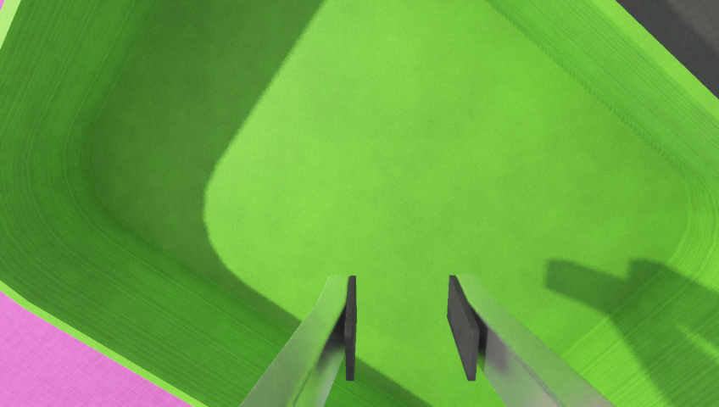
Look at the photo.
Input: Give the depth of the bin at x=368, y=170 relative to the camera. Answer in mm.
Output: about 212 millimetres
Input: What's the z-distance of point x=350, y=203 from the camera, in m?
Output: about 0.218 metres
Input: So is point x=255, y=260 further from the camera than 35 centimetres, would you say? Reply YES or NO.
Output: NO
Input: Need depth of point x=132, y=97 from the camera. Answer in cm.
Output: about 20.4 centimetres
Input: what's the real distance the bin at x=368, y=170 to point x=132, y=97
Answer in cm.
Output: about 12.4 centimetres
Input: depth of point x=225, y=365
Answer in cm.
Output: about 19.5 centimetres
